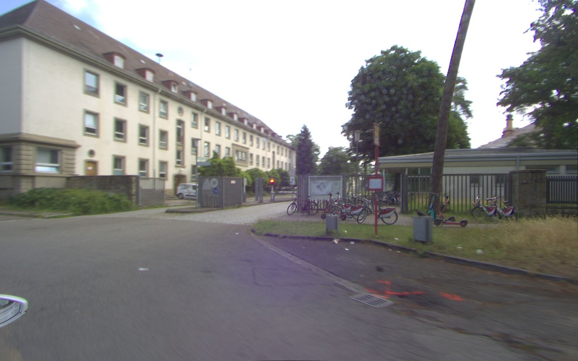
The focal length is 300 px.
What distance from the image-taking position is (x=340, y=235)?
9.17 m

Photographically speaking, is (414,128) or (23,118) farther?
(414,128)

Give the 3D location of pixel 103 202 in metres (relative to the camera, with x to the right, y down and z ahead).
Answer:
(-12.24, 1.03, 19.46)

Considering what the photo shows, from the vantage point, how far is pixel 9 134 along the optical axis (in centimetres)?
2163

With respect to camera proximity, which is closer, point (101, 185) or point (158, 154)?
point (101, 185)

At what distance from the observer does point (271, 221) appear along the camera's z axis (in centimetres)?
1218

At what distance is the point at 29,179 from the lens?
21.7 metres

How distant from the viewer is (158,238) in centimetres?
904

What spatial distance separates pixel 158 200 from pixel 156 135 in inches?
476

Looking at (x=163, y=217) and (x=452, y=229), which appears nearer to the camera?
(x=452, y=229)

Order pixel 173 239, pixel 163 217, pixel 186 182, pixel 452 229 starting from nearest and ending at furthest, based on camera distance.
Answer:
pixel 173 239 < pixel 452 229 < pixel 163 217 < pixel 186 182

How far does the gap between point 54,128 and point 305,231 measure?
23.9 meters

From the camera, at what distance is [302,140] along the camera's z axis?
3138 inches

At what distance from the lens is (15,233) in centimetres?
917

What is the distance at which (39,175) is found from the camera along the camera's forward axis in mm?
22098

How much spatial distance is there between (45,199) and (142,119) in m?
14.9

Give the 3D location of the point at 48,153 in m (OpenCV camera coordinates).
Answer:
(-19.09, -2.45, 23.47)

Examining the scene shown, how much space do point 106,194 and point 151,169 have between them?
1307 centimetres

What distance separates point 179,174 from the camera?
37715 mm

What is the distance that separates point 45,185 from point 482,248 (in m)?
26.7

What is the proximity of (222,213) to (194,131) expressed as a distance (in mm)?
26410

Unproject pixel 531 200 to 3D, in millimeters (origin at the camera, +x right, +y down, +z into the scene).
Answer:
(11498, 673, 14013)

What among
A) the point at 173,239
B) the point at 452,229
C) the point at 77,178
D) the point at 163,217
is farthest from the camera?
the point at 77,178
